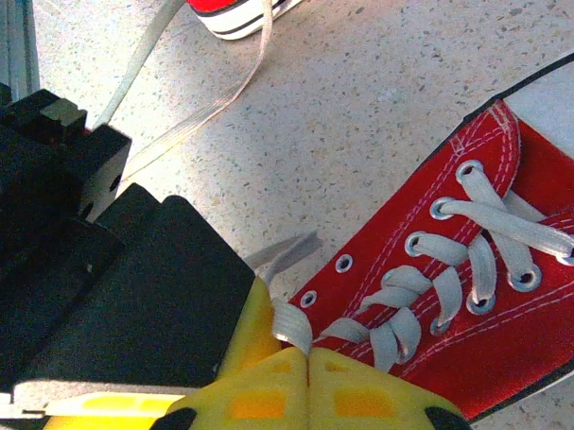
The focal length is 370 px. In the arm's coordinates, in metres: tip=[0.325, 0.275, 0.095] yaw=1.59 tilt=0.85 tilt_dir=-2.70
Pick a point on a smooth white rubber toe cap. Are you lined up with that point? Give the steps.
Smooth white rubber toe cap: pixel (568, 91)
Spot straight below the gripper: (388, 356)
Offset right in the image: about 0.076 m
Offset up in the image: about 0.083 m
Image right, in the arm's axes = (cos(yaw), sin(yaw)) = (cos(1.59), sin(1.59)) = (-0.019, 1.000)
Image up, in the arm's axes = (-sin(yaw), cos(yaw)) = (-1.000, -0.019)
Move = offset right * image right + offset up * image up = 0.076 * (-0.019, 1.000) + 0.083 * (-1.000, -0.019) = (-0.084, 0.074) m
Goal = tip + move = (0.325, 0.275) + (-0.084, 0.074) = (0.241, 0.349) m
Distance to move = sqrt((-0.084)^2 + 0.074^2) = 0.112 m
Lined up (within 0.02 m)? 0.112 >= 0.02, so no
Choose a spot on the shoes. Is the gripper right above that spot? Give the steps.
Shoes: pixel (492, 283)
Spot straight below the gripper: (388, 356)
Offset right in the image: about 0.045 m
Offset up in the image: about 0.023 m
Image right, in the arm's axes = (cos(yaw), sin(yaw)) = (cos(1.59), sin(1.59)) = (-0.019, 1.000)
Image up, in the arm's axes = (-sin(yaw), cos(yaw)) = (-1.000, -0.019)
Move = offset right * image right + offset up * image up = 0.045 * (-0.019, 1.000) + 0.023 * (-1.000, -0.019) = (-0.024, 0.045) m
Goal = tip + move = (0.325, 0.275) + (-0.024, 0.045) = (0.301, 0.320) m
Distance to move = sqrt((-0.024)^2 + 0.045^2) = 0.051 m
Lined up (within 0.02 m)? 0.051 >= 0.02, so no
